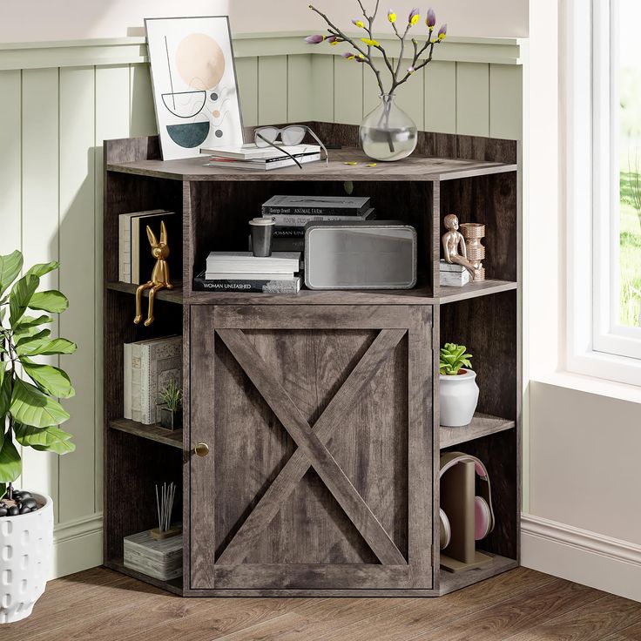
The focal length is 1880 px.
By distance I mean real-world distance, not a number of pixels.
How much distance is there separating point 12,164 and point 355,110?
129 centimetres

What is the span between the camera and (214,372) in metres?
4.79

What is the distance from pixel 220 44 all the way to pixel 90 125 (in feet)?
1.77

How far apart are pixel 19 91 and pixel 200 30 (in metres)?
0.70

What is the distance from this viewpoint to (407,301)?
4720mm

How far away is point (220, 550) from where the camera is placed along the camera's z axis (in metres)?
4.91

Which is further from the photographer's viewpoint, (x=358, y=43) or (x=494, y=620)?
(x=358, y=43)

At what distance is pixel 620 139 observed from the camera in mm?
5004

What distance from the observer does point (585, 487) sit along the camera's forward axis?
16.6 ft

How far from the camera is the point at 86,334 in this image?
5146mm

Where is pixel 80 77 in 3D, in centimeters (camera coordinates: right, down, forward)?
(-63, -64, 493)

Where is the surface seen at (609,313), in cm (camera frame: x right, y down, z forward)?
(79, -2, 517)

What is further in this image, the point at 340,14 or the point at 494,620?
the point at 340,14

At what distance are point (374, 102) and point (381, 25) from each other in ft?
0.74

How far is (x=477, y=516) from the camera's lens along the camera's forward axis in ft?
17.4

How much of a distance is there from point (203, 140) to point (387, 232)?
74 cm

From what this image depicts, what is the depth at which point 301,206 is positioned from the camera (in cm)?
500

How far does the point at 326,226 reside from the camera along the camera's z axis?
15.9 ft

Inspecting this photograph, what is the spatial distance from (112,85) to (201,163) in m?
0.31

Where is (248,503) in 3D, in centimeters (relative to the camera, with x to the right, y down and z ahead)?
(-19, 48, 489)

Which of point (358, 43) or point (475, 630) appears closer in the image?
point (475, 630)
